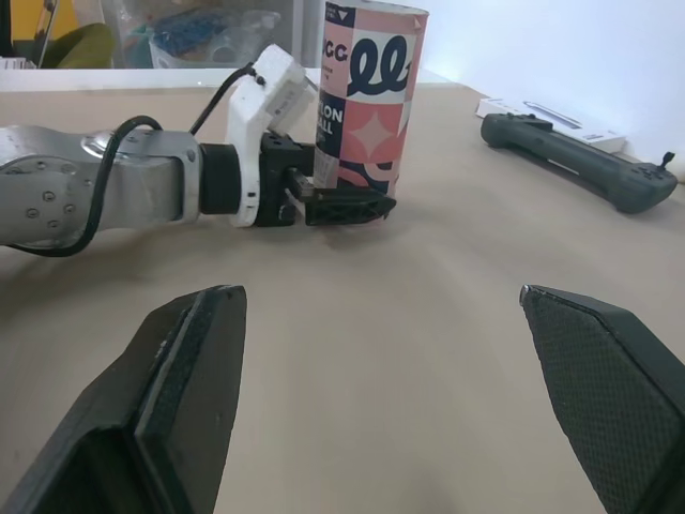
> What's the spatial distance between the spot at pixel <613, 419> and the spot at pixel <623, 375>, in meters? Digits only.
0.008
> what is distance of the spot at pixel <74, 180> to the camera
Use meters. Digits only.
0.232
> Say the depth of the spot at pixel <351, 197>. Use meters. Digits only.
0.301
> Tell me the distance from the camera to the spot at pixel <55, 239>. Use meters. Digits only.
0.241
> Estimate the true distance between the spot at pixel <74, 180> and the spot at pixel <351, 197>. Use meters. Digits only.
0.169
